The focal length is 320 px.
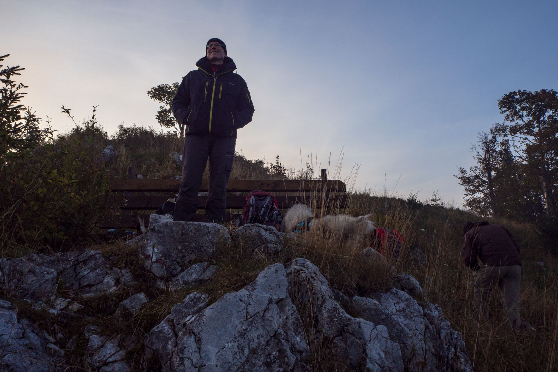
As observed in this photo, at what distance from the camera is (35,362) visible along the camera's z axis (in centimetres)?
192

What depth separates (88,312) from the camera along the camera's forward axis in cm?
245

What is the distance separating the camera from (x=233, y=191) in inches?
239

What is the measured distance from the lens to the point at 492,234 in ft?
17.0

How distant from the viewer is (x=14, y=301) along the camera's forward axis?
2.25 m

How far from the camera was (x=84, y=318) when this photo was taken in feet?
7.64

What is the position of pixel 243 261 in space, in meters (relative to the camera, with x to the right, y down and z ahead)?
(-0.33, 0.71, 2.95)

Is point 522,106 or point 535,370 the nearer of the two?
point 535,370

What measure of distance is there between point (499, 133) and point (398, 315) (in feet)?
89.4

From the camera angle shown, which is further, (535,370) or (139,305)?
(535,370)

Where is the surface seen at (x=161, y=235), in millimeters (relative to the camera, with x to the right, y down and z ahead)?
(-1156, 486, 3104)

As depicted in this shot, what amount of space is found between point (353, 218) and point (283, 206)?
1.62 m

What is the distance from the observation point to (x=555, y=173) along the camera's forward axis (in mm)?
19719

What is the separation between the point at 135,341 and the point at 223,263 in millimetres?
940

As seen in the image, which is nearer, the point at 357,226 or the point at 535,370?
the point at 535,370

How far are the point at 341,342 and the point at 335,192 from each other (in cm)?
332

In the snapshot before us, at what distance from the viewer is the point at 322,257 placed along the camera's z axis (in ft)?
10.7

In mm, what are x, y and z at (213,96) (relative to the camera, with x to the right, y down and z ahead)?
(-921, -1266, 4465)

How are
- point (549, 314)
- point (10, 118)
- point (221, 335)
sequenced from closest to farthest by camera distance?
1. point (221, 335)
2. point (10, 118)
3. point (549, 314)

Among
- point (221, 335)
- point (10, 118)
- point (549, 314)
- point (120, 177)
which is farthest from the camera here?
point (120, 177)

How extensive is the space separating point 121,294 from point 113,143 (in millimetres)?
11722

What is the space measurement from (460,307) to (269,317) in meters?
2.97

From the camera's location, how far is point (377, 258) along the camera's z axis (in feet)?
11.0
